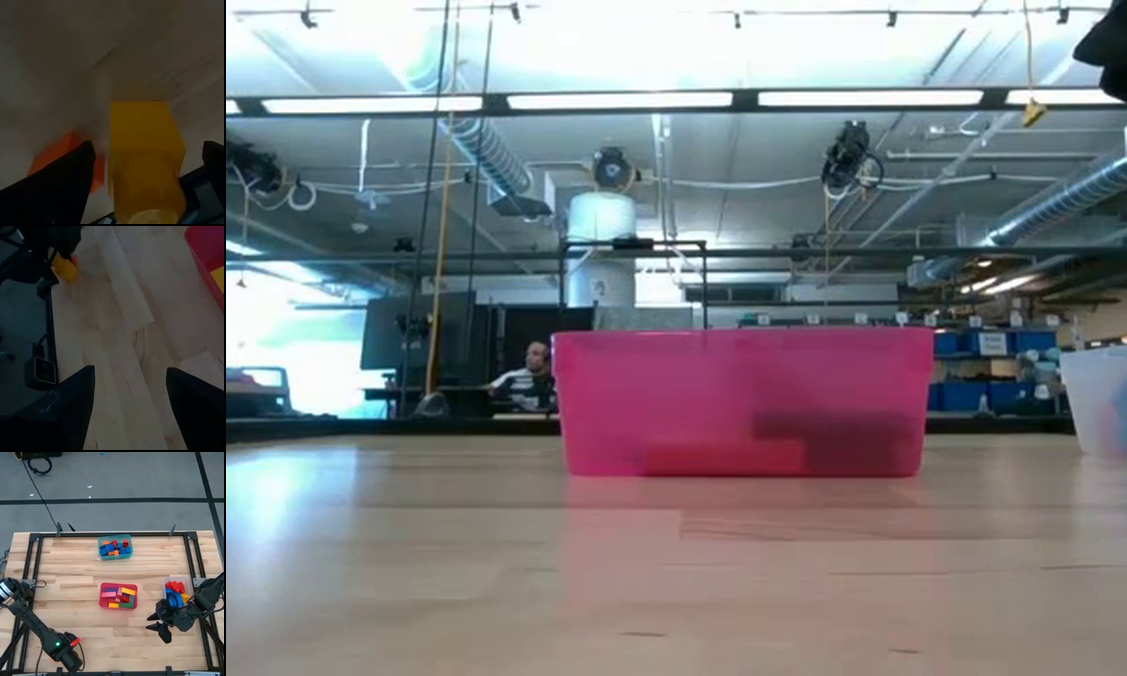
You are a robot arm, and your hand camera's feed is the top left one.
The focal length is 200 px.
What advance is still needed to bring the fingertips level with the orange block located at (54, 152) (centimeters)?
0.6 cm
What horizontal-and-vertical displacement aligns the gripper with the yellow block located at (143, 146) (centimeters)?
left: 0.5 cm, then up: 1.5 cm
Which horizontal and vertical shift centers the end effector on the orange block located at (54, 152)?
A: left: 5.6 cm, then down: 0.6 cm B: right: 5.6 cm, then down: 0.6 cm
A
